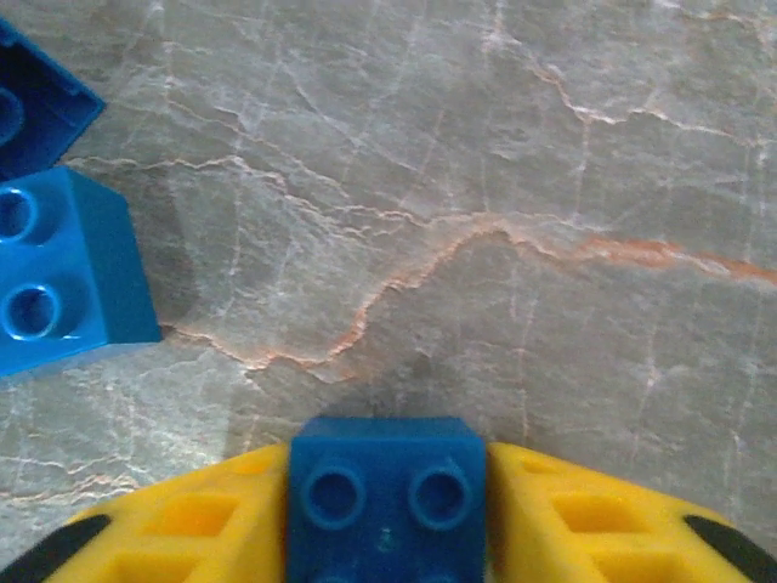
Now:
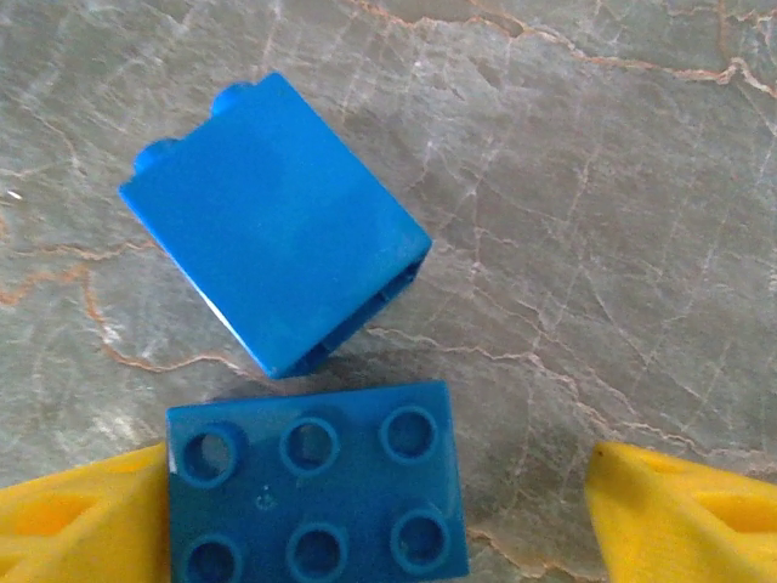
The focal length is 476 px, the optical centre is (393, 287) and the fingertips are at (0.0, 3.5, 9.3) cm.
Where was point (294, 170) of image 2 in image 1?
out of view
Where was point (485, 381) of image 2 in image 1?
[189, 191]
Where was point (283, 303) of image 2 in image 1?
out of view
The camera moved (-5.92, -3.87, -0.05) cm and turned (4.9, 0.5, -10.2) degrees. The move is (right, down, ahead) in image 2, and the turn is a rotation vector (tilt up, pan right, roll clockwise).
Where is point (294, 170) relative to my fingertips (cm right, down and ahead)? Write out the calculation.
In image 1: out of view, so can't triangulate
Estimated depth: about 7.8 cm
Right of the camera = (x - centre x) * depth / focal length = (294 - 393) * 7.8 / 476 = -1.6 cm
Down from the camera = (y - centre y) * depth / focal length = (170 - 287) * 7.8 / 476 = -1.9 cm
Offset = (right, down, depth) - fingertips = (-1.6, -1.9, 7.8) - (0.0, 3.5, 9.3) = (-1.6, -5.4, -1.5) cm
Is that point where the fingertips would close? no
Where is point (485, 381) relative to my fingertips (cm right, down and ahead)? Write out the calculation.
In image 1: (189, 191)
Lens distortion: small
Corrected for the turn = (189, 191) rotated by (-4.9, -0.5, 10.2) degrees = (204, 198)
Parallax in x = 204 - 485 = -281 px
Pixels from centre = 204 - 393 = -189 px
Depth = (focal length * move right - pixels from centre * move ahead) / parallax = (476 * (-5.92) - (-189) * (-0.05)) / (-281) = (-2817.92 - 9.45) / (-281) = -2827.37 / (-281) = 10.1 cm
Right of the camera = (x - centre x) * depth / focal length = (485 - 393) * 10.1 / 476 = 2.0 cm
Down from the camera = (y - centre y) * depth / focal length = (381 - 287) * 10.1 / 476 = 2.0 cm
Offset = (right, down, depth) - fingertips = (2.0, 2.0, 10.1) - (0.0, 3.5, 9.3) = (2.0, -1.5, 0.8) cm
Is that point where the fingertips would close? maybe
